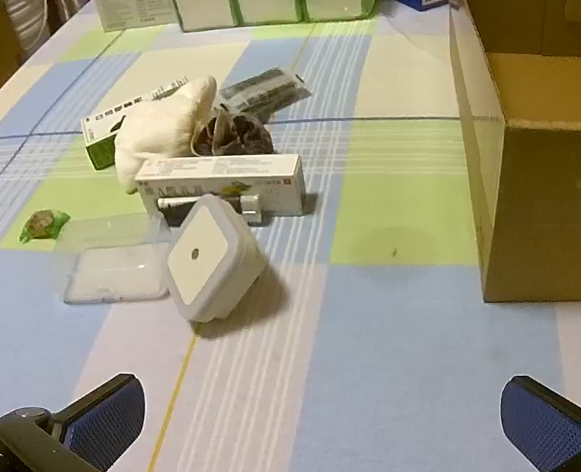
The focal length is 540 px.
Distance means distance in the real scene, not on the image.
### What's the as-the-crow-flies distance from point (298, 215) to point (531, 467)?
about 9 inches

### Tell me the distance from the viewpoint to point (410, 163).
about 17 inches

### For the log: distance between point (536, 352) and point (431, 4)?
about 19 inches

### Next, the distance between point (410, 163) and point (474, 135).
about 3 inches

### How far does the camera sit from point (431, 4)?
about 25 inches

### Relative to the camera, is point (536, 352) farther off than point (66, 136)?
no

